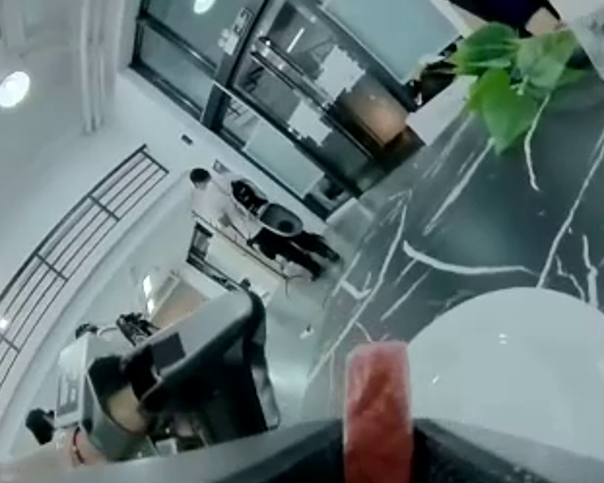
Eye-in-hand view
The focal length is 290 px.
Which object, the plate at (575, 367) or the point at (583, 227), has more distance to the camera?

The point at (583, 227).

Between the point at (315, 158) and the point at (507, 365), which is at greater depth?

The point at (315, 158).

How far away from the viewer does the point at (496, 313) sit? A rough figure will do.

Approximately 131 millimetres.

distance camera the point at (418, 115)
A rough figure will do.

Approximately 2433 millimetres.

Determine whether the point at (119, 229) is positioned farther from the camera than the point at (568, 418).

Yes.

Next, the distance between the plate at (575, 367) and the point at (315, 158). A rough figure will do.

Approximately 4421 millimetres.

